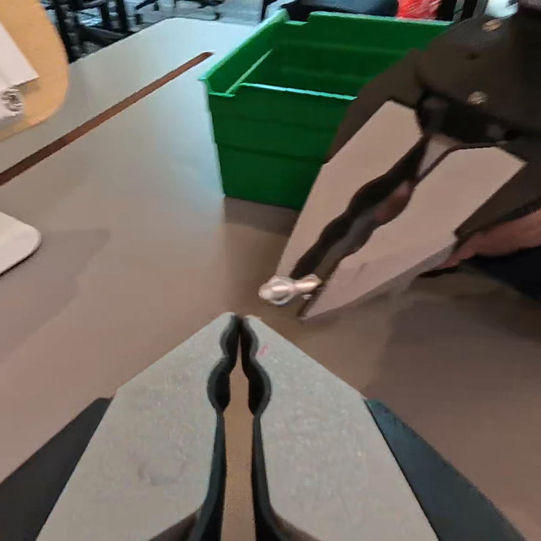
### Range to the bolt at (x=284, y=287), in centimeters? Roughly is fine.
The depth of the bolt at (x=284, y=287) is 17 cm.

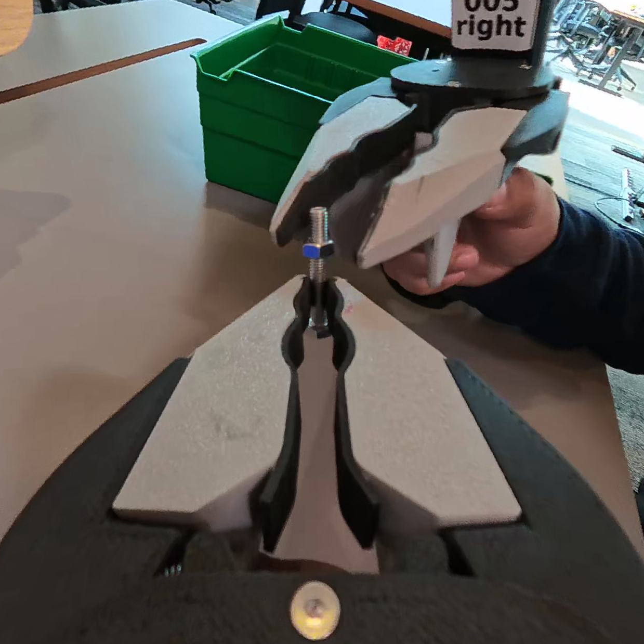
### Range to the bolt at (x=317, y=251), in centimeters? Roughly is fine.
The depth of the bolt at (x=317, y=251) is 13 cm.

